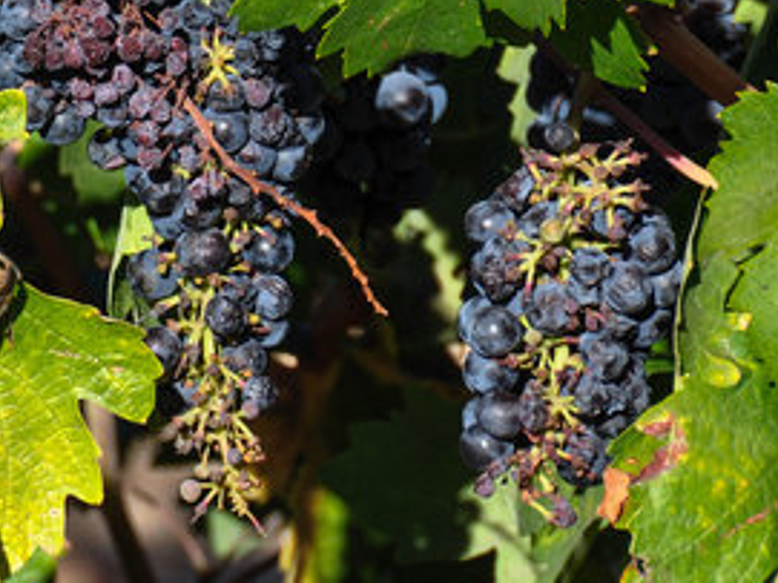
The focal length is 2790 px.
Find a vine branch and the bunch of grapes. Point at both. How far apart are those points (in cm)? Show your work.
Vine branch: at (282, 202), depth ≈ 73.0 cm
Bunch of grapes: at (144, 90), depth ≈ 73.3 cm
Difference in the image plane ≈ 4.6 cm
Depth difference = 73.3 − 73.0 = 0.3 cm
Total distance = √(difference in the image plane² + depth difference²) = √(4.6² + 0.3²) = 4.6 cm
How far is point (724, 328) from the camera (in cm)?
73.4
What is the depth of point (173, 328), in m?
0.755
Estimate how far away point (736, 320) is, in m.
0.733
